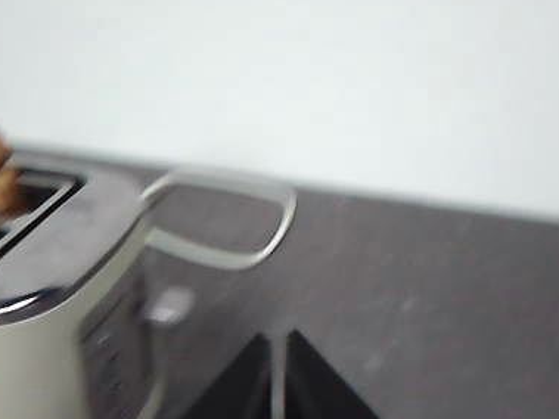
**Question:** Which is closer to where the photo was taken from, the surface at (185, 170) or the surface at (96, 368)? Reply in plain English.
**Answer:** Looks like the surface at (96, 368).

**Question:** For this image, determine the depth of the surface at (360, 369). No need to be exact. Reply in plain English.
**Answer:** Maybe 54 cm.

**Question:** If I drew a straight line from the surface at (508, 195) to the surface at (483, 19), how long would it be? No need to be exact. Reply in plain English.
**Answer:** I'd say 20 cm.

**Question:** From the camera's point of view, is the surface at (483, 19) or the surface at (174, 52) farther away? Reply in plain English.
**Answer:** The surface at (174, 52), it's more distant.

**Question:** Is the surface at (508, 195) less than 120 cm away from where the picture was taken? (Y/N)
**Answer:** Y

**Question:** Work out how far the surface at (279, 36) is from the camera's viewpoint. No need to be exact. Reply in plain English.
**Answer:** That's 74 cm.

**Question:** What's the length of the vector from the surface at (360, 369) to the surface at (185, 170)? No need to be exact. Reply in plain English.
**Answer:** Close to 40 cm.

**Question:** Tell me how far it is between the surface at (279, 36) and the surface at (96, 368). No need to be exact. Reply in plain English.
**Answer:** 47 cm

